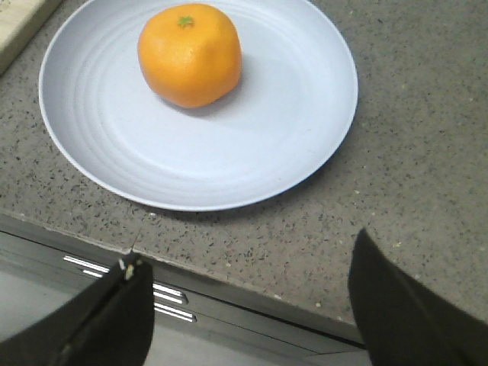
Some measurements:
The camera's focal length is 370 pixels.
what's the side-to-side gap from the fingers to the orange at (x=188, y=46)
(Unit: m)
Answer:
Around 0.039 metres left.
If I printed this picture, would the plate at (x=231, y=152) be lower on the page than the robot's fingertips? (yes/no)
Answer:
No.
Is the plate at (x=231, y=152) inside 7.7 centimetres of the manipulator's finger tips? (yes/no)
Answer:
No.
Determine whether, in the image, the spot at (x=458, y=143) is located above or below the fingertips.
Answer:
In the image, the spot at (x=458, y=143) is above the fingertips.
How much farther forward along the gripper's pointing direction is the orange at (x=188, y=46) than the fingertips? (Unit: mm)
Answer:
Approximately 163 millimetres.
